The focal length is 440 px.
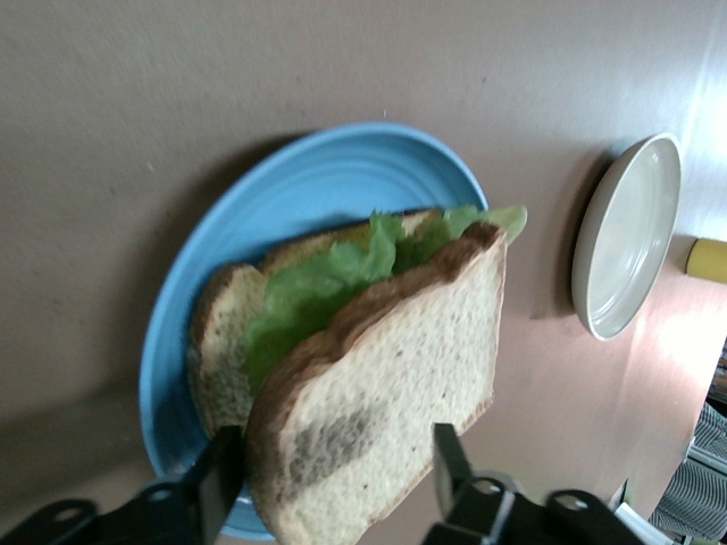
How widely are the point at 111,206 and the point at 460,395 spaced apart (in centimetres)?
16.7

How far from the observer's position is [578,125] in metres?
0.340

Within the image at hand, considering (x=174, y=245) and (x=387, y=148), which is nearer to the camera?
(x=174, y=245)

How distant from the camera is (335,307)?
183 mm

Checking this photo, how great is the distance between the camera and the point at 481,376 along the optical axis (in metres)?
0.220

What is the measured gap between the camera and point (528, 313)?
1.213ft

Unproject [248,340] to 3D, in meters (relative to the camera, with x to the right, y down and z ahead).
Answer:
(-0.047, 0.025, 0.174)

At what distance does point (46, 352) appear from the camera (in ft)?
0.484

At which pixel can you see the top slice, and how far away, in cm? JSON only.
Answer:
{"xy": [381, 425], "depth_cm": 17.5}

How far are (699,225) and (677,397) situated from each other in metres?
0.481

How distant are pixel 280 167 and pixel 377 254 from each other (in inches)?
2.29

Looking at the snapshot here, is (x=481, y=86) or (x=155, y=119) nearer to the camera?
(x=155, y=119)

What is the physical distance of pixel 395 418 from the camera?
18.0 centimetres

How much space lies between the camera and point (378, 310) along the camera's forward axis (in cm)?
16.1

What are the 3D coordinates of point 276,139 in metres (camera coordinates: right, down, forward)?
(-0.037, -0.057, 0.181)

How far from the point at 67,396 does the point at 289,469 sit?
0.276 ft

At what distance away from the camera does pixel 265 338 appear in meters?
0.175

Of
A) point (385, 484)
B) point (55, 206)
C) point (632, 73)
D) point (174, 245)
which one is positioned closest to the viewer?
point (55, 206)
